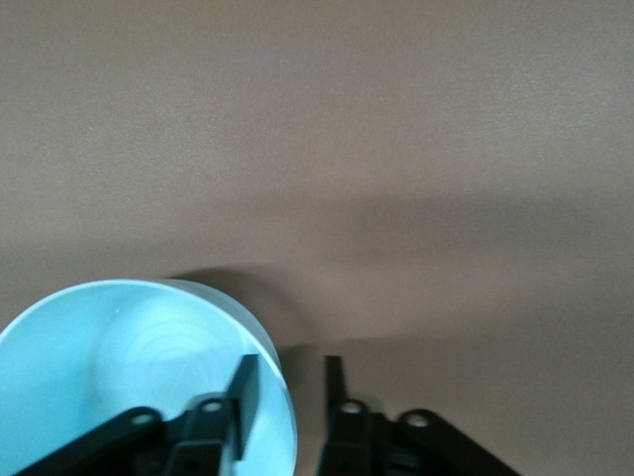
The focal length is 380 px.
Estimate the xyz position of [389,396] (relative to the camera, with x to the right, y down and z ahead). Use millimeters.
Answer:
(34, 75, 184)

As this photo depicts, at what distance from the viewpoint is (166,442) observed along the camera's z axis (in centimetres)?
10.8

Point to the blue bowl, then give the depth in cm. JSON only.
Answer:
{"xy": [129, 387], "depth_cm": 18.0}

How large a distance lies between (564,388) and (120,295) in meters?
0.208

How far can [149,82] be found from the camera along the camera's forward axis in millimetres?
166

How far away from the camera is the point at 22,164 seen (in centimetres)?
17.2

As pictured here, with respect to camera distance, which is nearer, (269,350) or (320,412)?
(269,350)

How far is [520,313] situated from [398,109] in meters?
0.109

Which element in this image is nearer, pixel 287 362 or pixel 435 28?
pixel 435 28

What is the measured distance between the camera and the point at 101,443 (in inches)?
3.92

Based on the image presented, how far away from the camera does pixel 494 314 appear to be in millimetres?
177

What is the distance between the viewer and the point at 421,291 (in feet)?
0.579

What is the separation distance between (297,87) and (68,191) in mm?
114

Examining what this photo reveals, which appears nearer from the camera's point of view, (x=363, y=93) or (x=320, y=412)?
(x=363, y=93)

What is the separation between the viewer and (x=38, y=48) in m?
0.165

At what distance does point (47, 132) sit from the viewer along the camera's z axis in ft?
0.556

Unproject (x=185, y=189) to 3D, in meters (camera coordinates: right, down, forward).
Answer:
(-0.060, -0.022, 0.172)

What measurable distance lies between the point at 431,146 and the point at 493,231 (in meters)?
0.048
